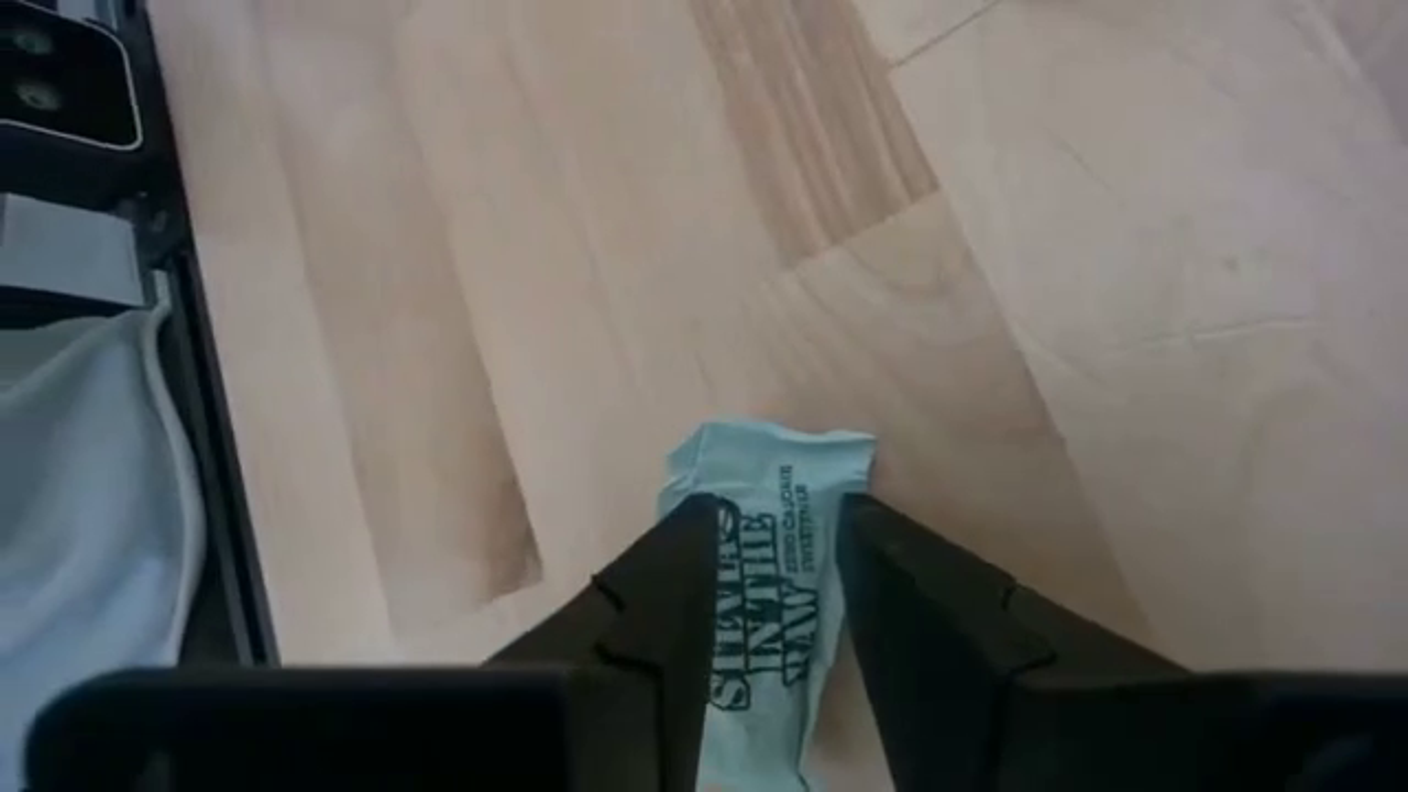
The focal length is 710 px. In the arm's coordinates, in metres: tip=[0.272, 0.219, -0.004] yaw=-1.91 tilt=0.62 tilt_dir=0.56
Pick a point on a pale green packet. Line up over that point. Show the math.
Pale green packet: at (779, 471)
Going straight down, the gripper lands at: (776, 519)
Gap right in the picture ≈ 0.002 m
Gap up in the picture ≈ 0.008 m
Picture right, in the arm's axes = (cos(yaw), sin(yaw)) = (cos(-1.91), sin(-1.91)) = (-0.333, -0.943)
Picture up, in the arm's axes = (-sin(yaw), cos(yaw)) = (0.943, -0.333)
Move = gap right · picture right + gap up · picture up = 0.002 · (-0.333, -0.943) + 0.008 · (0.943, -0.333) = (0.007, -0.005) m
Goal = tip + move = (0.272, 0.219) + (0.007, -0.005) = (0.279, 0.214) m
Length of the move = √(0.007² + (-0.005)²) = 0.009 m
Lined up to begin with (within 0.02 m)? 0.009 < 0.02, so yes
